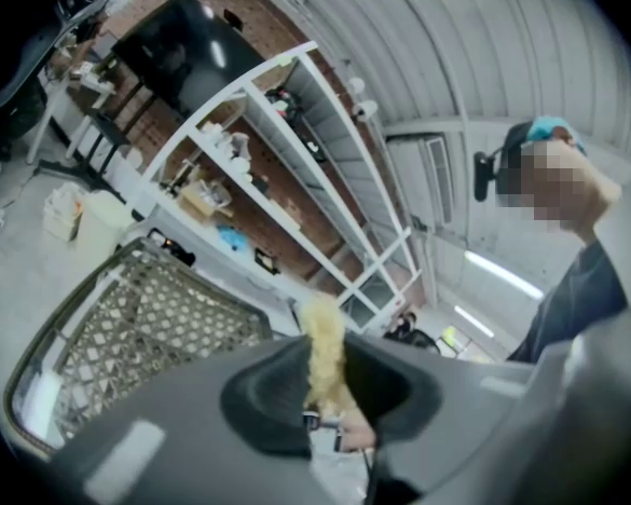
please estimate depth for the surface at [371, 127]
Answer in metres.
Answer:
Around 1.54 metres
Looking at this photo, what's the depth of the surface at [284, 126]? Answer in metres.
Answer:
Around 0.82 metres
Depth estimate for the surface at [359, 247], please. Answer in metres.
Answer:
Around 1.90 metres
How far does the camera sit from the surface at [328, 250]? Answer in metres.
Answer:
Around 2.10 metres
